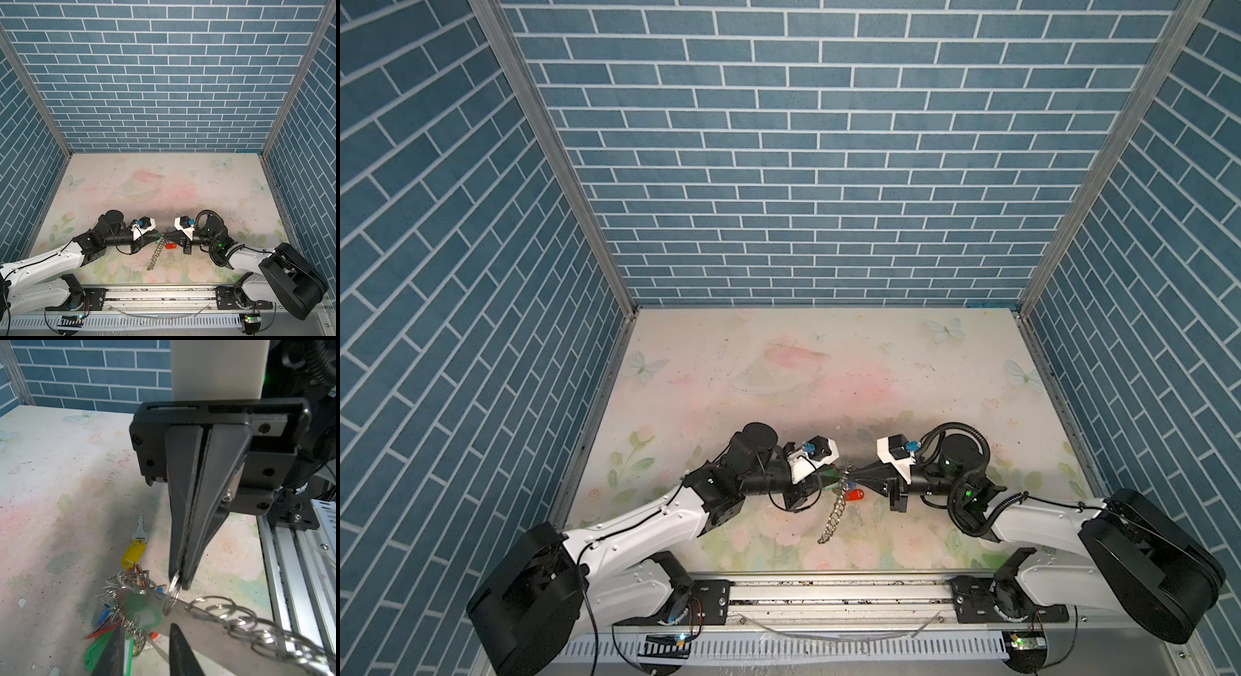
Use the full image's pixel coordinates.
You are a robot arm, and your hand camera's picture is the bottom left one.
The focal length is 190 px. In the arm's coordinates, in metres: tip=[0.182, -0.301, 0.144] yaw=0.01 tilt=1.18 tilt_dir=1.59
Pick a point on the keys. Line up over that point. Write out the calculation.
Keys: at (132, 555)
Going straight down, the gripper lands at: (145, 668)
Error right in the image ≈ -0.017 m
Error up in the image ≈ 0.124 m
Image right, in the arm's axes = (cos(yaw), sin(yaw)) = (cos(0.01), sin(0.01)) = (1.000, 0.010)
Image up, in the arm's axes = (-sin(yaw), cos(yaw)) = (-0.010, 1.000)
Move = error right × image right + error up × image up = -0.017 × (1.000, 0.010) + 0.124 × (-0.010, 1.000) = (-0.018, 0.124) m
New position = tip + move = (0.182, -0.301) + (-0.018, 0.124) = (0.164, -0.177) m
Distance to move = √((-0.018)² + 0.124²) = 0.125 m
Already lined up (within 0.02 m)? 0.125 ≥ 0.02, so no
